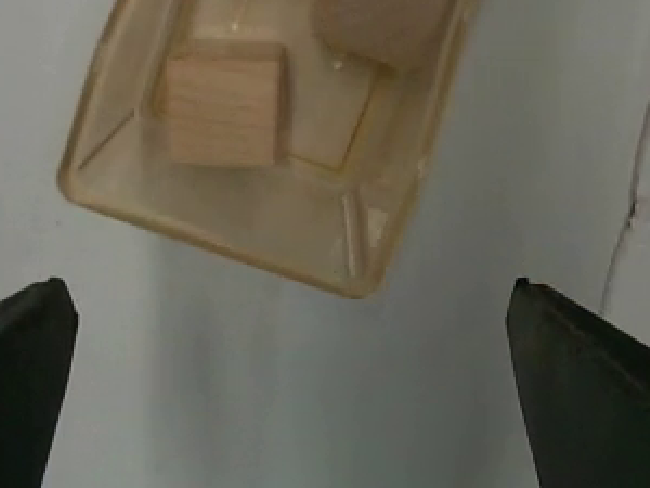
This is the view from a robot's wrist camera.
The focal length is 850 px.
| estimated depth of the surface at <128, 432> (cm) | 30 |
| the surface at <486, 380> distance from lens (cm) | 29 |
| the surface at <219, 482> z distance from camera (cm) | 30 |
